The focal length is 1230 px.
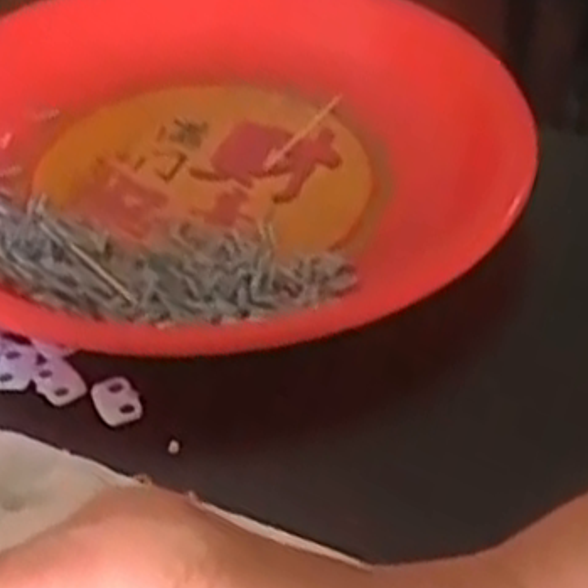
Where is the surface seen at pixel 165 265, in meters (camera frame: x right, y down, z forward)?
(-0.043, -0.009, 0.418)

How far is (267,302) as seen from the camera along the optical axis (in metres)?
0.407

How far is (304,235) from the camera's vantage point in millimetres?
434

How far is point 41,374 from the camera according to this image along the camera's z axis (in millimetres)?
388

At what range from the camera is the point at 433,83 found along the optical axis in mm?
491

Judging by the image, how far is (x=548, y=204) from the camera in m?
0.518

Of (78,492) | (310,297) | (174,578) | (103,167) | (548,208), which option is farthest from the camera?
(548,208)

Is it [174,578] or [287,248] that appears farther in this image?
[287,248]

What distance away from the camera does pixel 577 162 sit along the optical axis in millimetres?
494

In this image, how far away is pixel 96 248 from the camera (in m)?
0.426

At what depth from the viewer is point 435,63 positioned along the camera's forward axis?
49.5 cm

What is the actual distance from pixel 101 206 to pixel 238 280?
0.066 metres

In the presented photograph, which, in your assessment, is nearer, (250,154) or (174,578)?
(174,578)

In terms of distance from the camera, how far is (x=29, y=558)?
201mm

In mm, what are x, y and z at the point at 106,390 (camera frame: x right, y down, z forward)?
(-58, 30, 382)

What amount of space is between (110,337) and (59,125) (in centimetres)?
14.4

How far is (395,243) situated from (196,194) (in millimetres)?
78

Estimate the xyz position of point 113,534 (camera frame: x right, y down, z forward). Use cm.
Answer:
(-2.9, 3.9, 19.9)

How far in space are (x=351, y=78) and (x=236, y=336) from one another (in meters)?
0.182

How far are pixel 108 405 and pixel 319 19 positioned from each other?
0.718 feet

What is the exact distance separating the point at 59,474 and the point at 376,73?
232mm

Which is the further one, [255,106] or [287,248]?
[255,106]

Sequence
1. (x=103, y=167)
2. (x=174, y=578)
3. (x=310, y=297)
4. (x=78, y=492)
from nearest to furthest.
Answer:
1. (x=174, y=578)
2. (x=78, y=492)
3. (x=310, y=297)
4. (x=103, y=167)
